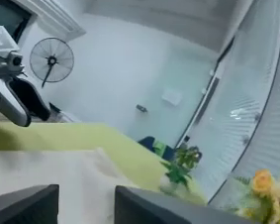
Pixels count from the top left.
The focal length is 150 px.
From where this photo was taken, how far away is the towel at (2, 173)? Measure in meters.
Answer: 0.128 m
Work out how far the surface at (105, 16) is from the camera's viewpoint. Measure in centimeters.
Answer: 270.3 cm
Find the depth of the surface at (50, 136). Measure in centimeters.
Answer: 28.4 cm
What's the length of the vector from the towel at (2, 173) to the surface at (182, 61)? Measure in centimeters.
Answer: 260.7 cm
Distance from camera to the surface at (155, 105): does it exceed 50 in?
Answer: yes
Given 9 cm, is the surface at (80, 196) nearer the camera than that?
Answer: no
